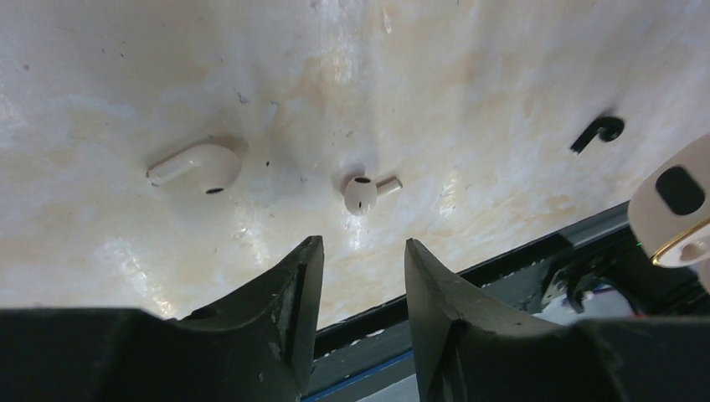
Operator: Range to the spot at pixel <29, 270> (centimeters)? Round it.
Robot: 13 cm
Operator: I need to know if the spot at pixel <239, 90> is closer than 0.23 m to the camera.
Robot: yes
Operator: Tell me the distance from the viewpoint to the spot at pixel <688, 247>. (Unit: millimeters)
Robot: 132 mm
